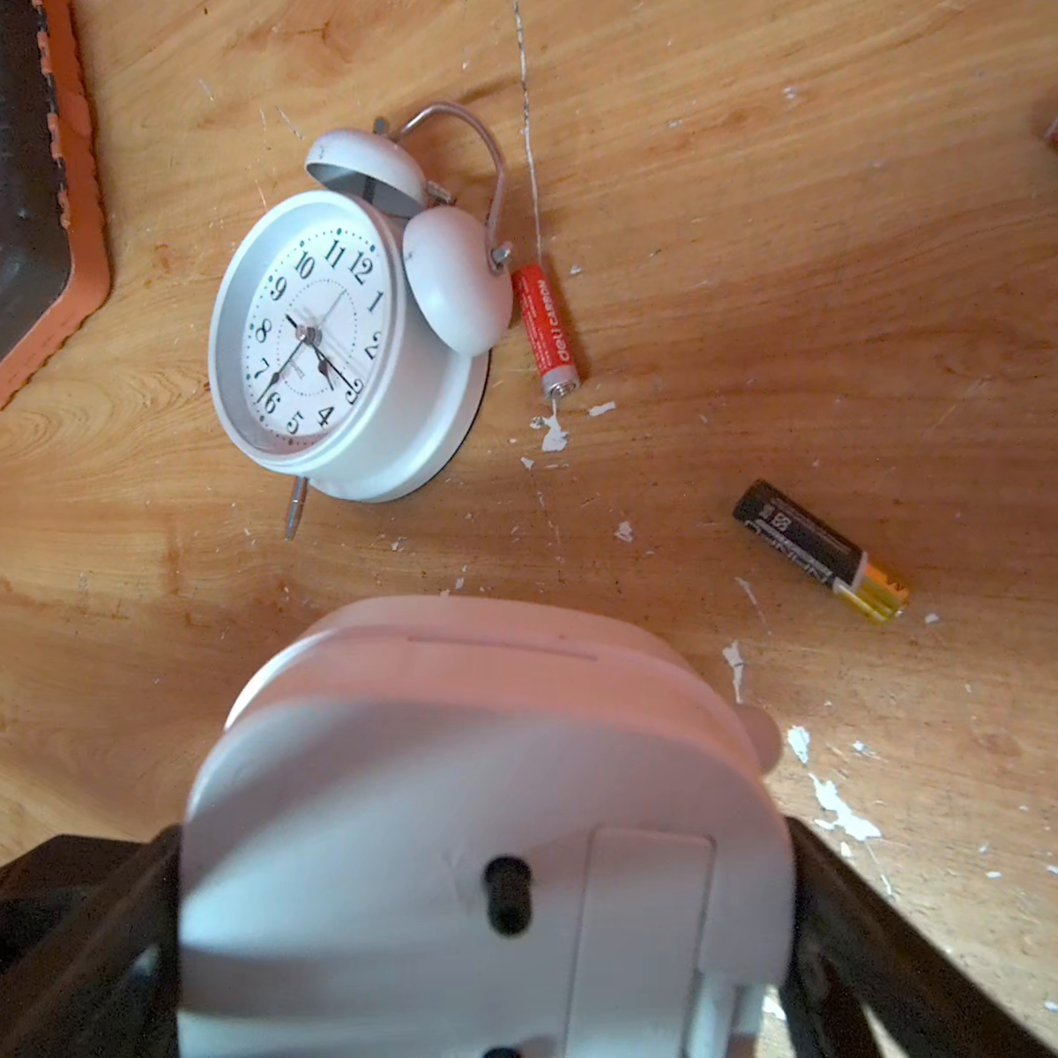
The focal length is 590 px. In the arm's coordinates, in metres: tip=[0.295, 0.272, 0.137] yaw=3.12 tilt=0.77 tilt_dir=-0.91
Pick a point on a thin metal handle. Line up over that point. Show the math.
Thin metal handle: pixel (434, 108)
Spot straight below the gripper: (487, 854)
Gap right in the image: about -0.099 m
Gap up in the image: about 0.241 m
Image right, in the arm's axes = (cos(yaw), sin(yaw)) = (cos(3.12), sin(3.12)) = (-1.000, 0.022)
Image up, in the arm's axes = (-sin(yaw), cos(yaw)) = (-0.022, -1.000)
Move = gap right * image right + gap up * image up = -0.099 * (-1.000, 0.022) + 0.241 * (-0.022, -1.000) = (0.094, -0.243) m
New position = tip + move = (0.295, 0.272) + (0.094, -0.243) = (0.389, 0.029) m
Distance to move = sqrt(0.094^2 + (-0.243)^2) = 0.261 m
Lined up before moving (within 0.02 m)? 0.261 >= 0.02, so no
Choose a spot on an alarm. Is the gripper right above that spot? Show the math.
Alarm: pixel (363, 306)
Spot straight below the gripper: (487, 854)
Gap right in the image: about -0.101 m
Gap up in the image: about 0.138 m
Image right, in the arm's axes = (cos(yaw), sin(yaw)) = (cos(3.12), sin(3.12)) = (-1.000, 0.022)
Image up, in the arm's axes = (-sin(yaw), cos(yaw)) = (-0.022, -1.000)
Move = gap right * image right + gap up * image up = -0.101 * (-1.000, 0.022) + 0.138 * (-0.022, -1.000) = (0.098, -0.140) m
New position = tip + move = (0.295, 0.272) + (0.098, -0.140) = (0.393, 0.132) m
Distance to move = sqrt(0.098^2 + (-0.140)^2) = 0.171 m
Lined up (within 0.02 m)? 0.171 >= 0.02, so no
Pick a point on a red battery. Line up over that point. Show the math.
Red battery: pixel (545, 332)
Spot straight below the gripper: (487, 854)
Gap right in the image: about -0.040 m (measured parallel to the ground, though from here the point appears right of the landing spot)
Gap up in the image: about 0.127 m
Image right, in the arm's axes = (cos(yaw), sin(yaw)) = (cos(3.12), sin(3.12)) = (-1.000, 0.022)
Image up, in the arm's axes = (-sin(yaw), cos(yaw)) = (-0.022, -1.000)
Move = gap right * image right + gap up * image up = -0.040 * (-1.000, 0.022) + 0.127 * (-0.022, -1.000) = (0.037, -0.128) m
New position = tip + move = (0.295, 0.272) + (0.037, -0.128) = (0.332, 0.144) m
Distance to move = sqrt(0.037^2 + (-0.128)^2) = 0.133 m
Lined up before moving (within 0.02 m)? 0.133 >= 0.02, so no
